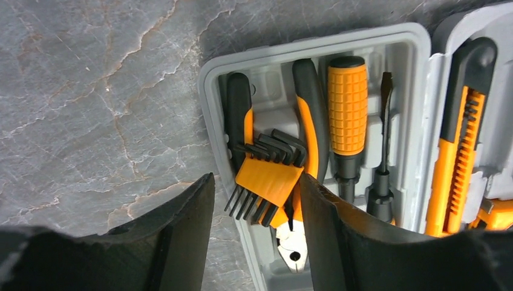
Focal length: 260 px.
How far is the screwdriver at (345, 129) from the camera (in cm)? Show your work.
True size ≈ 2.0 cm
Endpoints: (330, 129), (365, 129)
Size in the image = 365 - 330 = 35 px
Depth = focal length * true size / size in the image = 260 * 2.0 / 35 = 14.9 cm
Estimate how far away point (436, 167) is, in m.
0.17
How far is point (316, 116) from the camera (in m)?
0.14
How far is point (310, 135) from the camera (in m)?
0.15
